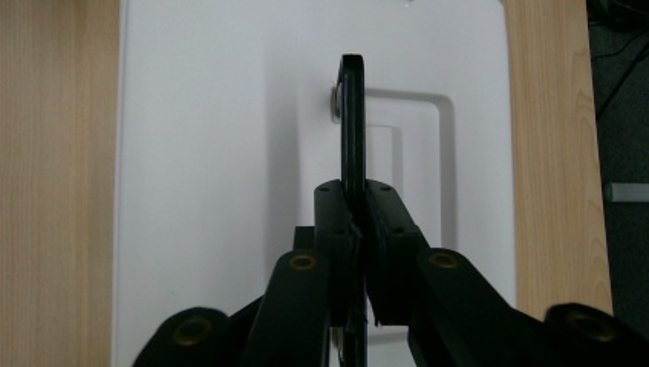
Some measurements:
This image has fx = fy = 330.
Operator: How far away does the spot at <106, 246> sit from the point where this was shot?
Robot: 26.2 cm
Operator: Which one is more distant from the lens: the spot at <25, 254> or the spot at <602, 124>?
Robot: the spot at <602, 124>
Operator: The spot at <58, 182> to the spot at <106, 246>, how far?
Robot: 6.2 cm
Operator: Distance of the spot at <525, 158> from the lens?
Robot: 34.4 cm
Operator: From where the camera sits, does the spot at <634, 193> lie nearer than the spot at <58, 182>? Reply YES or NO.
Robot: NO
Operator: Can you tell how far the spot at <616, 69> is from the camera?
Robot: 116.8 cm
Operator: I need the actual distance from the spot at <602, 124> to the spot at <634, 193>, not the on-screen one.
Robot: 25.2 cm
